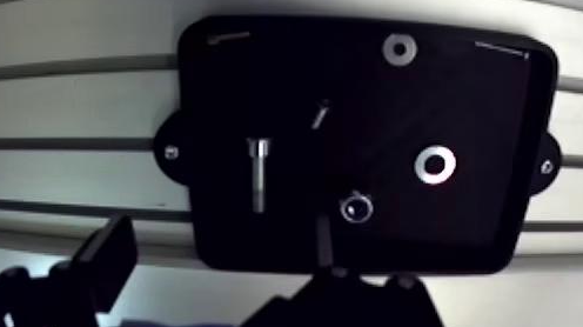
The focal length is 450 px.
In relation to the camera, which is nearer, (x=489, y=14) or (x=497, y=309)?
(x=489, y=14)

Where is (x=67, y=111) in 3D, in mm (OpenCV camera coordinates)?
(-139, -34, 255)

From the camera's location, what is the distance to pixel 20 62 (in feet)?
0.79

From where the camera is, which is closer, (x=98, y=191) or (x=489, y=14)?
(x=489, y=14)

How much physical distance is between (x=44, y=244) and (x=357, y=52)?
0.26 m

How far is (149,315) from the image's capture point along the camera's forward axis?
31.0 centimetres

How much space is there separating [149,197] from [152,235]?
31 mm

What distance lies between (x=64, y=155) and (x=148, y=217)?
0.231 feet

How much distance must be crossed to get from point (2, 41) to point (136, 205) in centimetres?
14.1

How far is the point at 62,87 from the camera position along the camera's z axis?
0.814 feet

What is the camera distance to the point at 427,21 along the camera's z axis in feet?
0.73

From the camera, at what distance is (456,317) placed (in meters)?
0.30

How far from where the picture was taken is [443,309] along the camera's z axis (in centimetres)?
29.3

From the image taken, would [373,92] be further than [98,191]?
No

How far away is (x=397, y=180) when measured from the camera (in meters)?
0.26

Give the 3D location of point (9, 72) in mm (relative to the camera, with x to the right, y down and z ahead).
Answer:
(-183, -61, 248)

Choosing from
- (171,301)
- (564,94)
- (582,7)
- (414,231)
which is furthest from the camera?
(171,301)

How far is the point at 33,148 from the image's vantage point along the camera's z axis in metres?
0.27

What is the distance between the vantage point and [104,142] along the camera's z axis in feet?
0.87

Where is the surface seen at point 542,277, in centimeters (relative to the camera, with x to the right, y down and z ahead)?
(17.8, 7.9, 27.7)

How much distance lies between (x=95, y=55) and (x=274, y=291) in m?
0.19

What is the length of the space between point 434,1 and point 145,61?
162 millimetres

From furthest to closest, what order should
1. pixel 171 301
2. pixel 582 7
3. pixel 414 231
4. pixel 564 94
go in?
pixel 171 301, pixel 414 231, pixel 564 94, pixel 582 7
